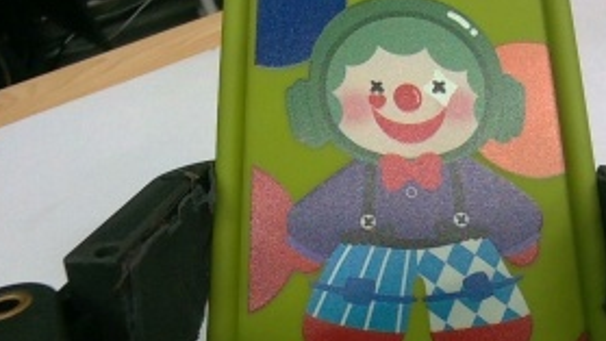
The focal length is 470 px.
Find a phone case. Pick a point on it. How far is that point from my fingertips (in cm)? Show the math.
Where the fingertips would meet: at (400, 208), depth ~ 11.4 cm
Phone case: at (409, 322), depth ~ 8.0 cm
Forward = object depth - fingertip depth = 8.0 - 11.4 = -3.4 cm
Right of the fingertips ~ -0.1 cm
Down from the fingertips ~ 1.7 cm
Straight-line distance = sqrt(forward**2 + right**2 + down**2) = sqrt((-3.4)**2 + (-0.1)**2 + 1.7**2) = 3.8 cm
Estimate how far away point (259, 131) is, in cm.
8.6
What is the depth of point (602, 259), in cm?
8.3
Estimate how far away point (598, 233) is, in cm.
8.3
